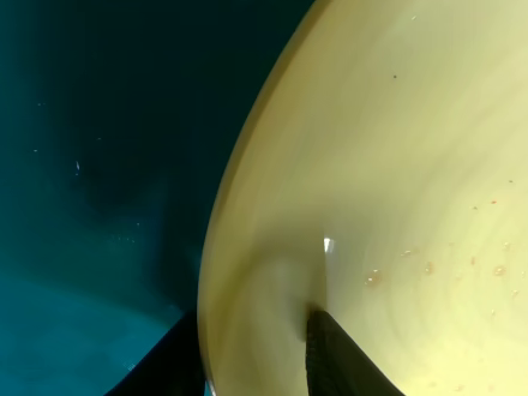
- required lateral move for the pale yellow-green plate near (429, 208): right
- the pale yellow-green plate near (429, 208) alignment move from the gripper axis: 4.0 centimetres to the right, then 2.9 centimetres up
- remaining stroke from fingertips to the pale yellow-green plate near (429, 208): 0.8 centimetres
